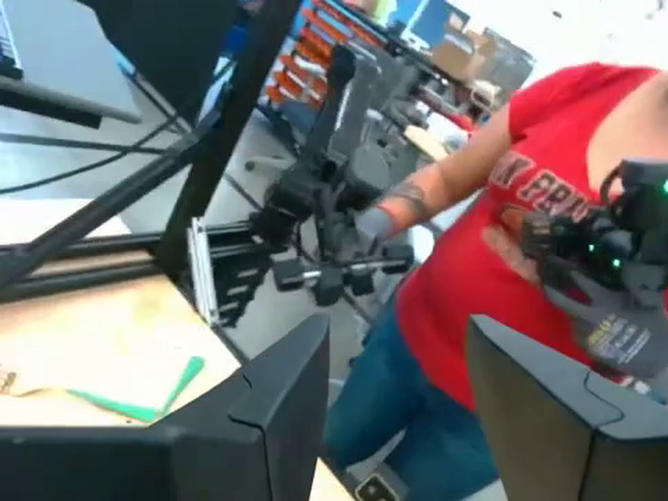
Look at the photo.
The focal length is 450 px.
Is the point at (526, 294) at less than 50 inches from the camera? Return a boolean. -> True
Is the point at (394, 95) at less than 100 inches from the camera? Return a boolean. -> False
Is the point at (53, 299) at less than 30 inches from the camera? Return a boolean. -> True
